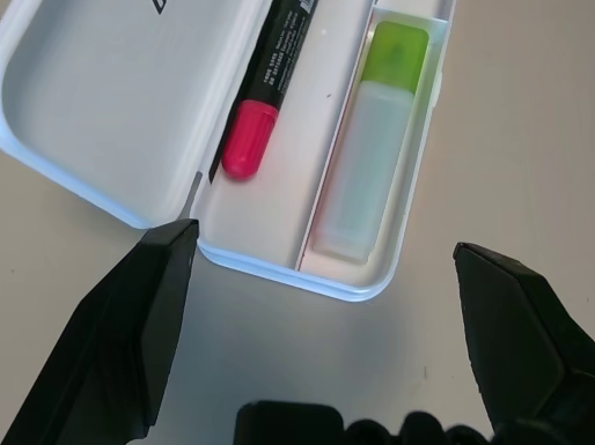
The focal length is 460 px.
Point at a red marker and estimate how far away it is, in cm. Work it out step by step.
Location: (293, 8)
Endpoints: (260, 58), (293, 69)
Size in pixels = √((293 - 260)² + (69 - 58)²) = 35 px
True size ≈ 1.6 cm
Distance from the camera = focal length · true size / size in pixels = 460 · 1.6 / 35 = 21.0 cm
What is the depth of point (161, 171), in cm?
17.7
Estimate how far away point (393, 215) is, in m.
0.19
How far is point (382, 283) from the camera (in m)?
0.18
